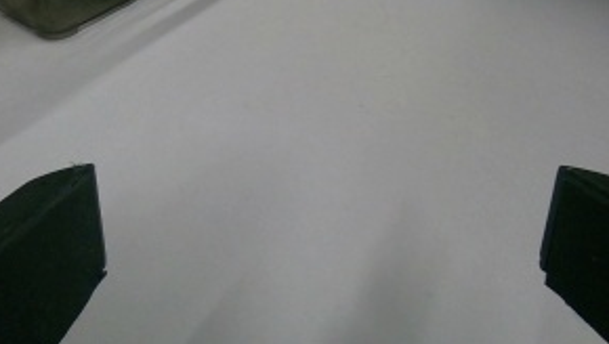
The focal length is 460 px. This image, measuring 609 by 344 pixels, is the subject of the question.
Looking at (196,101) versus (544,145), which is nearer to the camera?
(196,101)

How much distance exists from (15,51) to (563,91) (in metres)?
0.267

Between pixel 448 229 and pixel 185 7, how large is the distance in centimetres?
16.9

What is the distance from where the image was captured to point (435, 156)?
7.64 inches

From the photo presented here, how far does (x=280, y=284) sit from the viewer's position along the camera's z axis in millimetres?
144

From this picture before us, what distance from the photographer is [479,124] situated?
212 millimetres

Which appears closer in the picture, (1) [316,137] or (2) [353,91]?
(1) [316,137]

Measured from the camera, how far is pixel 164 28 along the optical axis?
0.714 ft

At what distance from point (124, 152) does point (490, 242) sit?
138mm

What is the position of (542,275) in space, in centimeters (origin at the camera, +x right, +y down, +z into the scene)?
(8.3, 3.6, 16.4)

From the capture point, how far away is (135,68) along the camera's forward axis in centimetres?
19.6

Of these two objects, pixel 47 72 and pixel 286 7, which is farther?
pixel 286 7

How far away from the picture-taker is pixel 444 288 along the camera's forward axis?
15.4 cm

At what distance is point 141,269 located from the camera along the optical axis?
0.454 ft

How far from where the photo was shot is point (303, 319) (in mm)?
138

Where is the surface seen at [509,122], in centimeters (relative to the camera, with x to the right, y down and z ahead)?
(9.6, -2.3, 21.7)

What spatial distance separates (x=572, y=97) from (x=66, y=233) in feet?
0.813

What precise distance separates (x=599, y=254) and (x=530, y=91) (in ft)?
0.600

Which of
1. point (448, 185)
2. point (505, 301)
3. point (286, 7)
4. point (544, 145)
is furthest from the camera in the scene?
point (286, 7)

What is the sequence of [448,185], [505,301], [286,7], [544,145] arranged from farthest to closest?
1. [286,7]
2. [544,145]
3. [448,185]
4. [505,301]

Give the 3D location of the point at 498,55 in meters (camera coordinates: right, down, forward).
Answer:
(0.107, -0.064, 0.254)

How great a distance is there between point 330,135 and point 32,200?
0.133 metres

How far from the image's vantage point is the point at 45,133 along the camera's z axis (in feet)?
0.540
